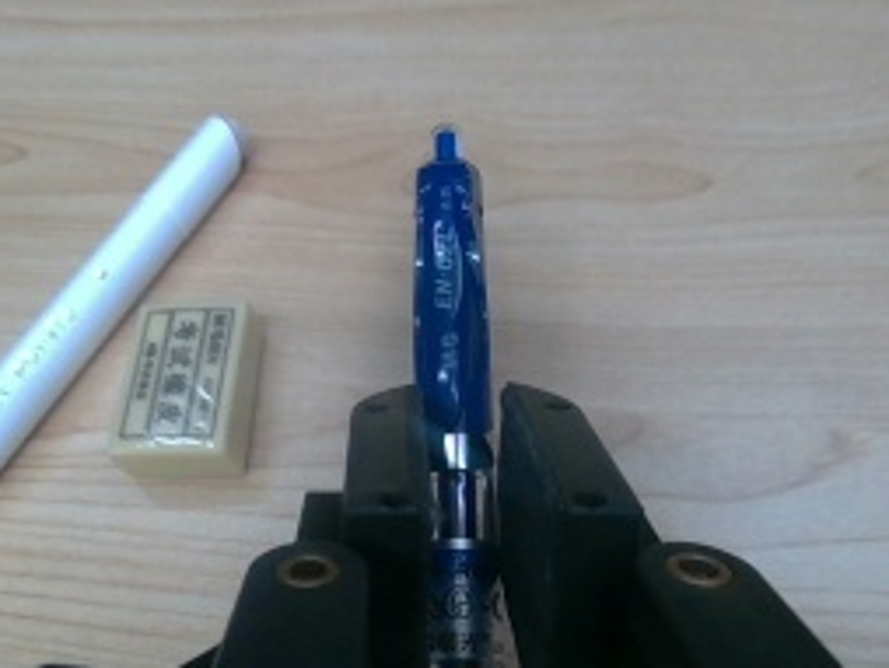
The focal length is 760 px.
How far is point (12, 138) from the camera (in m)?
0.196
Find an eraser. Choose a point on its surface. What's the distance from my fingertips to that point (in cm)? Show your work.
Where the fingertips would meet: at (444, 463), depth ≈ 11.2 cm
Eraser: at (187, 389), depth ≈ 13.8 cm
Forward = object depth - fingertip depth = 13.8 - 11.2 = 2.6 cm
Right of the fingertips ≈ -4.4 cm
Down from the fingertips ≈ -1.2 cm
Straight-line distance = √(forward² + right² + down²) = √(2.6² + (-4.4)² + (-1.2)²) = 5.2 cm
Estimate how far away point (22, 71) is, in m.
0.207
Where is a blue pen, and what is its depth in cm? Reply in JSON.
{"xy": [456, 334], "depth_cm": 10.5}
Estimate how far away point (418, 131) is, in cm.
17.6
